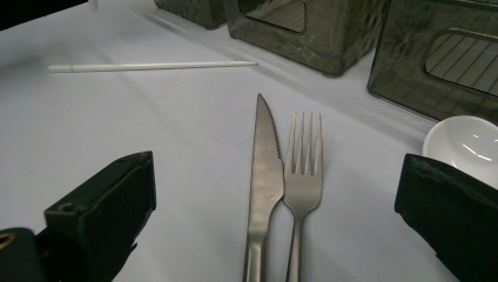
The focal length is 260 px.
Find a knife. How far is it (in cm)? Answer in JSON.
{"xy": [267, 179], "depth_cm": 16.1}
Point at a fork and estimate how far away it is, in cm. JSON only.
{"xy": [303, 181], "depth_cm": 15.7}
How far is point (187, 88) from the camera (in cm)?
24.0
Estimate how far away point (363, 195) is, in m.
0.146
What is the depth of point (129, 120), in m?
0.221
